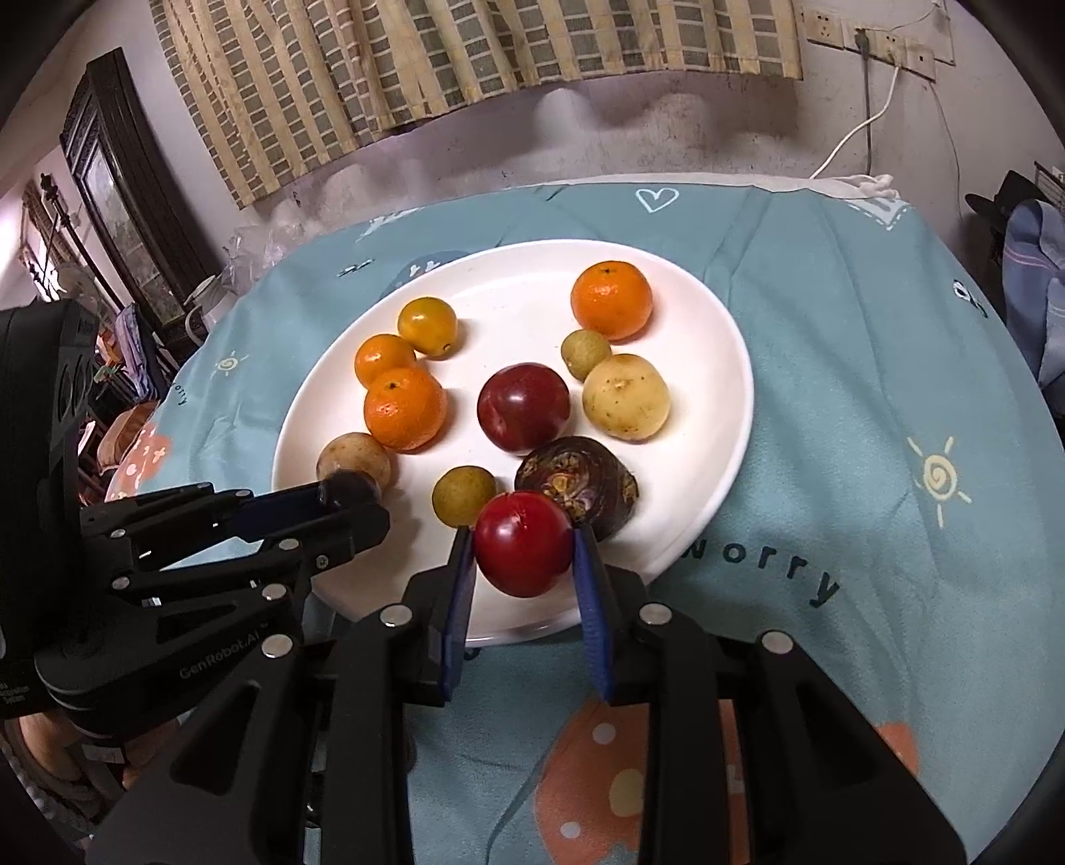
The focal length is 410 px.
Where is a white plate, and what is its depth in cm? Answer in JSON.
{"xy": [508, 295], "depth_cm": 27.1}
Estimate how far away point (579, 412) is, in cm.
20.3
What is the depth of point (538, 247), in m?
0.264
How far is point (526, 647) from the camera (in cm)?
14.7
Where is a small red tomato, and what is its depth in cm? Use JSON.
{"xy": [523, 535], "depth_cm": 10.9}
